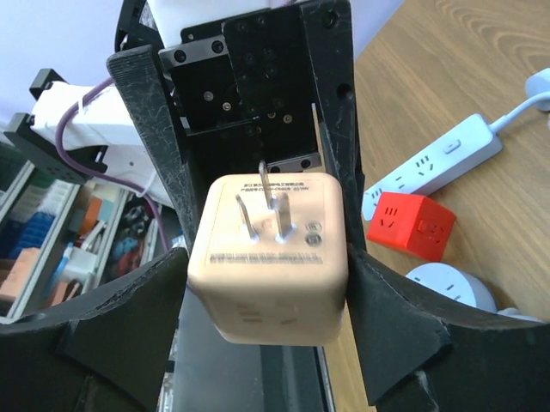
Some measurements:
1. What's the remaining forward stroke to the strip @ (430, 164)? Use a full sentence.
Ignoring sideways offset, the strip @ (430, 164) is ahead of the fingertips along the gripper's pointing direction by 0.199 m.
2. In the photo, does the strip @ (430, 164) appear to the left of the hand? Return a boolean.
False
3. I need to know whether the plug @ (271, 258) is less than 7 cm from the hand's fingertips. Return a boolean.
True
